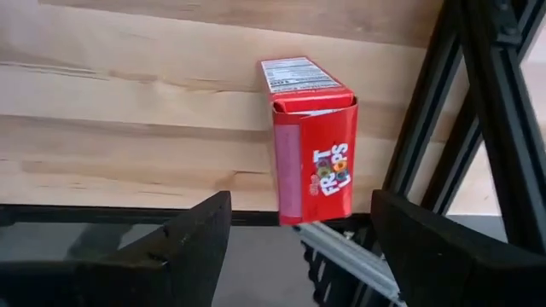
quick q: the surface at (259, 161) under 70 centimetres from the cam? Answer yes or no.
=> Yes
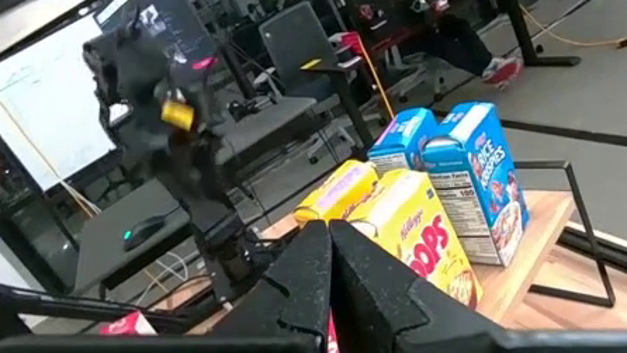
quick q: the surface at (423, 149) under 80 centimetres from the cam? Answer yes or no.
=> Yes
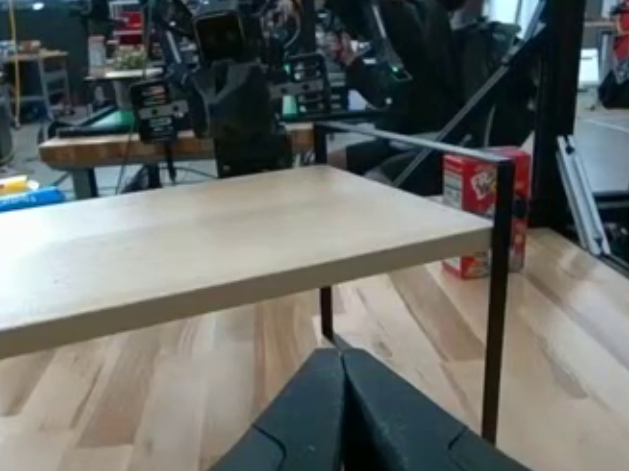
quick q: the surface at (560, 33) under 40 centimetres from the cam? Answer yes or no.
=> No
